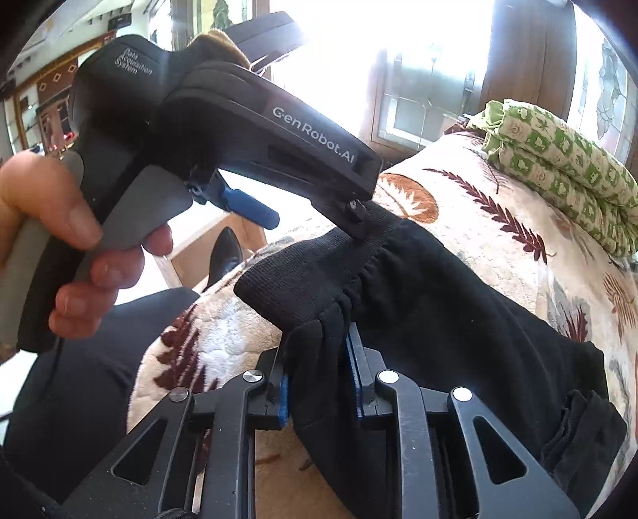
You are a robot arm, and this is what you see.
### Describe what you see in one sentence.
My gripper's jaws are at a piece of black clothing on a cream blanket with a leaf pattern, while a person's hand holds a black and grey handheld device labelled "genrobot." beside a folded green and white cloth and bright windows.

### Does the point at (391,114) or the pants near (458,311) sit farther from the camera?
the point at (391,114)

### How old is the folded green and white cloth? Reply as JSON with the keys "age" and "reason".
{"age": null, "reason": "I can't tell the cloth's age from a photo."}

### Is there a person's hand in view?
Yes, on the left.

